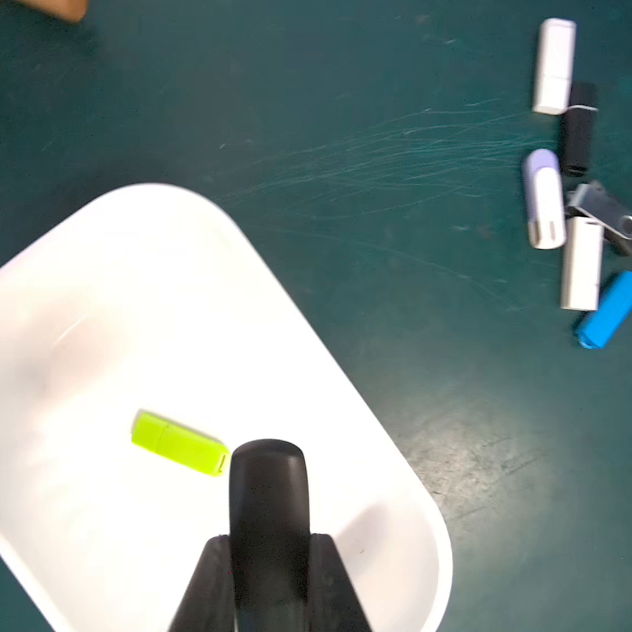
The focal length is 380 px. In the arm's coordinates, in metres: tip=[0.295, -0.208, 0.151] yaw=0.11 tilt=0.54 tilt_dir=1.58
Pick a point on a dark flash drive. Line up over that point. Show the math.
Dark flash drive: pixel (579, 115)
Where the gripper would land: (280, 529)
Gap right in the image: about 0.206 m
Gap up in the image: about 0.183 m
Image right, in the arm's axes = (cos(yaw), sin(yaw)) = (cos(0.11), sin(0.11)) = (0.994, 0.110)
Image up, in the arm's axes = (-sin(yaw), cos(yaw)) = (-0.110, 0.994)
Move = gap right * image right + gap up * image up = 0.206 * (0.994, 0.110) + 0.183 * (-0.110, 0.994) = (0.185, 0.205) m
New position = tip + move = (0.295, -0.208) + (0.185, 0.205) = (0.480, -0.003) m
Distance to move = sqrt(0.185^2 + 0.205^2) = 0.276 m
Lined up before moving (within 0.02 m)? 0.276 >= 0.02, so no
